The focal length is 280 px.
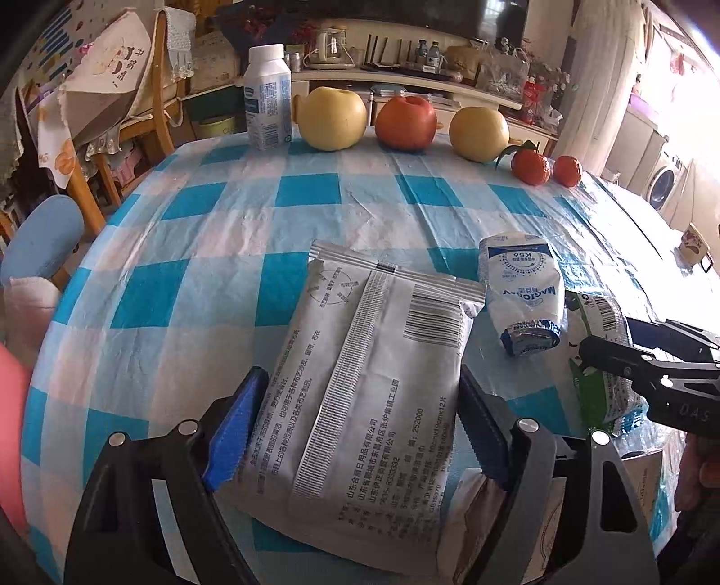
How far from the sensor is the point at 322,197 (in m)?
0.223

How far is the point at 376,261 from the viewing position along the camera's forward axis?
13.6 centimetres

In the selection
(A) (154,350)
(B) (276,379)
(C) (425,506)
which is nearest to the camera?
(C) (425,506)

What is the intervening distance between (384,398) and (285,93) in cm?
32.5

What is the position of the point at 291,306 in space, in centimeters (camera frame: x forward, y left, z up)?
(15.2, 4.0, -0.5)

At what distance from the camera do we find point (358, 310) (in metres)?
0.118

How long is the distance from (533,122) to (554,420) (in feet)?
5.750

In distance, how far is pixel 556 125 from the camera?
1.073 meters

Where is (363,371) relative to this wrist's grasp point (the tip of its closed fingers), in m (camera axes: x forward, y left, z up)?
(-0.028, -0.001, 0.007)

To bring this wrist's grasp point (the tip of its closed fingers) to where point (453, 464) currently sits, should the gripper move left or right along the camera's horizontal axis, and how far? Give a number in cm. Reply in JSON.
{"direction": "right", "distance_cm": 4.2}

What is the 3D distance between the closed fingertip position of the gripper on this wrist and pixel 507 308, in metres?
0.087

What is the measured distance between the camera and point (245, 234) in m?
0.187

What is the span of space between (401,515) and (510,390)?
91 millimetres

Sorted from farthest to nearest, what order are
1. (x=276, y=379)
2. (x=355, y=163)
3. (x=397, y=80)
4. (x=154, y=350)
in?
(x=397, y=80) > (x=355, y=163) > (x=154, y=350) > (x=276, y=379)

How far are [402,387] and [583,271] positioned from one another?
226 mm

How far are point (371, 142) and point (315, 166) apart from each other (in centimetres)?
10.4

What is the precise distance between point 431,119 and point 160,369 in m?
0.350

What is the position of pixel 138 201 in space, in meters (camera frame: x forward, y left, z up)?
(0.213, 0.241, 0.104)

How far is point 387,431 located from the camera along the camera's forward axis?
3.51 inches

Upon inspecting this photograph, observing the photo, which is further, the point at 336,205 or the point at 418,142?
the point at 418,142

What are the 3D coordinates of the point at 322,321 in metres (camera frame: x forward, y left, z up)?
(0.114, 0.016, -0.010)

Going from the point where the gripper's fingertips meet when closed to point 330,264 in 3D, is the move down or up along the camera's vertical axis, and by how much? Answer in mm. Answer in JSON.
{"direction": "up", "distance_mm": 51}

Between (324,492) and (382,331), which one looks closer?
(324,492)

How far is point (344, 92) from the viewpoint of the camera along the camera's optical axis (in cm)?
25.1

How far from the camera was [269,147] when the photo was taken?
0.949 ft

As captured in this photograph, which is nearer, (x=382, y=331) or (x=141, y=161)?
(x=382, y=331)

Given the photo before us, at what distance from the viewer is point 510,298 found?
143 mm
